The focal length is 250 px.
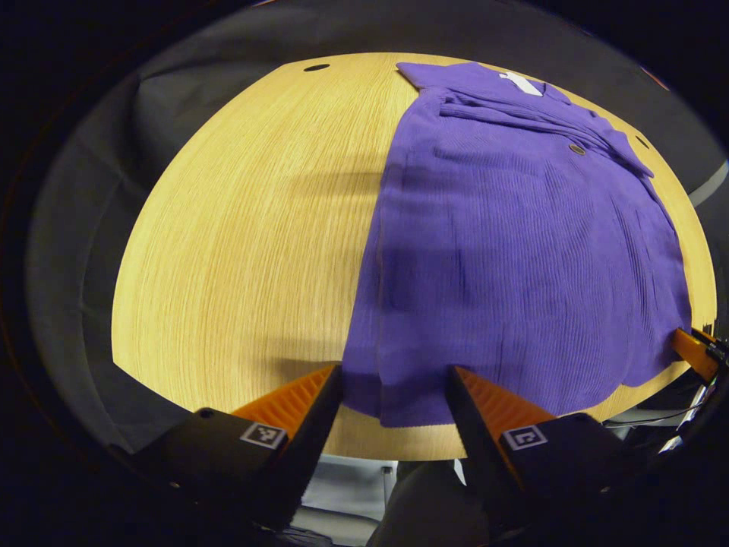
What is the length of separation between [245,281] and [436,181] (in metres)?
0.17

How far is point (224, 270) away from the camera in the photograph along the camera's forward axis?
0.587ft

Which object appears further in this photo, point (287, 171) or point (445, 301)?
point (287, 171)

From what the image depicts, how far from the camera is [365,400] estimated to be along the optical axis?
138 mm

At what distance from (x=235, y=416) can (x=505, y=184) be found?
0.824 ft

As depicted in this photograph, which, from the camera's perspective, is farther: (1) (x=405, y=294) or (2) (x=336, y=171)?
(2) (x=336, y=171)

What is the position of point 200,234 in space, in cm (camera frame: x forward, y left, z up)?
(19.8, 16.4, 4.4)

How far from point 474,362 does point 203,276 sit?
0.738 feet

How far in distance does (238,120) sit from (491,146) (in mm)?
358

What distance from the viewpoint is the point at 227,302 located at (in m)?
0.17

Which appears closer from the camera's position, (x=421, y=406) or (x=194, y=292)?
(x=421, y=406)

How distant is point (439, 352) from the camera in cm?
13.7

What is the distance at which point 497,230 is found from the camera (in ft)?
0.51

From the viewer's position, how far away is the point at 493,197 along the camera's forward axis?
164mm

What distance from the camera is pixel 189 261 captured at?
0.19m

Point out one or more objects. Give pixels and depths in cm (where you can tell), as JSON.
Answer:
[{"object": "small white tag", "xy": [518, 82]}, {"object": "purple garment", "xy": [513, 257], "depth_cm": 14.8}, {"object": "round wooden table", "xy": [247, 243], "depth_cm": 18.3}]

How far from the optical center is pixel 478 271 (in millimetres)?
147

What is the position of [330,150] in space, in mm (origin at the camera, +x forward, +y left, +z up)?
(203, 35, 132)
